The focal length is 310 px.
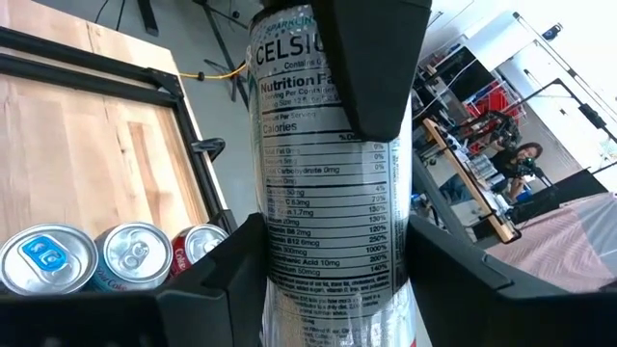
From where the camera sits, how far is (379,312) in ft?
0.286

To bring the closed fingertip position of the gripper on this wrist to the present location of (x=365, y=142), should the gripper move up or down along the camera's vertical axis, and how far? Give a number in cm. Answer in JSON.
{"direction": "up", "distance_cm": 2.7}

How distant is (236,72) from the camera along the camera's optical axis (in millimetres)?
2491

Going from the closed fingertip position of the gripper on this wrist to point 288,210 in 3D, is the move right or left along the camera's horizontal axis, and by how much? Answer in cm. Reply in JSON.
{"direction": "left", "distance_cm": 1.8}

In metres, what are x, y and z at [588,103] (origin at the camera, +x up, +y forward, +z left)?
(0.756, 3.346, -2.965)

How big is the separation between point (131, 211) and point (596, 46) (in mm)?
4698

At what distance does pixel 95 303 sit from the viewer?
35mm

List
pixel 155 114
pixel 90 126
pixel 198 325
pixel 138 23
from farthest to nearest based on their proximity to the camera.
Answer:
pixel 138 23
pixel 155 114
pixel 90 126
pixel 198 325

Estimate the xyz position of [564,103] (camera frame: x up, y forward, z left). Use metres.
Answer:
(0.760, 3.364, -2.719)

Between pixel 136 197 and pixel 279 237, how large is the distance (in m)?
0.454

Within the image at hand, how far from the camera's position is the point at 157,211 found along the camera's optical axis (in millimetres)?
475

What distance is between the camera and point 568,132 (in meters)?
3.313

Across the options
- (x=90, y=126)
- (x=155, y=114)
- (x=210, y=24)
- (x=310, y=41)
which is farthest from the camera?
(x=210, y=24)

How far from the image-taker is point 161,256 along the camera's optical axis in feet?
0.880

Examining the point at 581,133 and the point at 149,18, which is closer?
the point at 149,18

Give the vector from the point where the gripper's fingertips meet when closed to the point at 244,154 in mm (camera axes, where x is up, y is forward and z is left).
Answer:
(143, 1963, 476)

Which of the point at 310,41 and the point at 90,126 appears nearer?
the point at 310,41

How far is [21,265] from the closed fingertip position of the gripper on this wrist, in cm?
21.3

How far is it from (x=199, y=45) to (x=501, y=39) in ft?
11.889

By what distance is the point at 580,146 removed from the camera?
127.25 inches

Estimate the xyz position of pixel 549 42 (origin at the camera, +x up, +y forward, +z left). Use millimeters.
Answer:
(1541, 3646, -2776)

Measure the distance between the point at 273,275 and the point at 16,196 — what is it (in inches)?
16.86

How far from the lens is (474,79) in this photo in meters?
3.141

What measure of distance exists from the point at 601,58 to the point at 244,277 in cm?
474.1

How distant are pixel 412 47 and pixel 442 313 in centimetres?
6.6

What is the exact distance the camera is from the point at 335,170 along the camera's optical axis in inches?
3.21

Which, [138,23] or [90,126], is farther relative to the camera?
[138,23]
